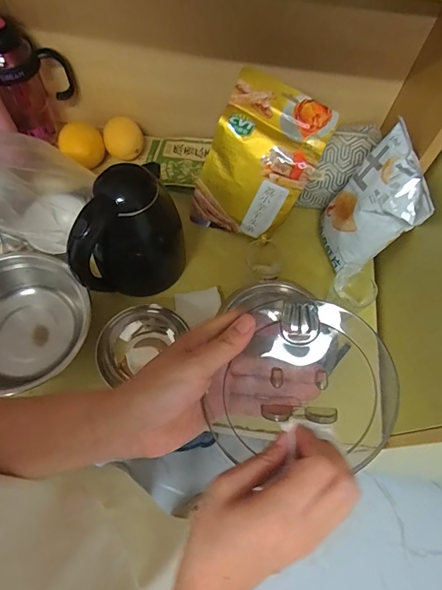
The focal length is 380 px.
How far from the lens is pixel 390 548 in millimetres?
1269

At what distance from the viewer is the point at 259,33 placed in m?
0.655

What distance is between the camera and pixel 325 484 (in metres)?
0.238

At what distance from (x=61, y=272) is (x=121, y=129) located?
33.1 cm

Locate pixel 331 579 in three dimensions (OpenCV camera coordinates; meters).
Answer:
(0.366, 0.941, 1.259)

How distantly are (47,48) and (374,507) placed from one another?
5.201ft

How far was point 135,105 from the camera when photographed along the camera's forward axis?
0.817 m

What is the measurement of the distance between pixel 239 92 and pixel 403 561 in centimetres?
147.1

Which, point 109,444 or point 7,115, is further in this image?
point 7,115

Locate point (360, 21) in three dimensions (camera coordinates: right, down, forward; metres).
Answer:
(0.221, -0.431, 0.599)

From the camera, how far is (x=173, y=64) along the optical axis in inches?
29.52

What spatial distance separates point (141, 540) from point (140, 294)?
1.257 feet

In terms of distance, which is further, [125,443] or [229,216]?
[229,216]

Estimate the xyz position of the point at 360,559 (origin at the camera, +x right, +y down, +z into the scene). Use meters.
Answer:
(0.466, 0.882, 1.266)

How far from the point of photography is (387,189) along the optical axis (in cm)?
56.1

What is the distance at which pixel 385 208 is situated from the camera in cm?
56.5

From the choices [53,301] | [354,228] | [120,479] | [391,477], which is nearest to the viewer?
[120,479]

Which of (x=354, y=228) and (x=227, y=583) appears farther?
(x=354, y=228)

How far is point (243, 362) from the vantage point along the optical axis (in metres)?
0.302

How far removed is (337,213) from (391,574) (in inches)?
49.01

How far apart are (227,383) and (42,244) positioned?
46.9cm

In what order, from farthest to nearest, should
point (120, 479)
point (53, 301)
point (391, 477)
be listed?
point (391, 477) → point (53, 301) → point (120, 479)

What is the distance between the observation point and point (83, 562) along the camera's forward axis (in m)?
0.276
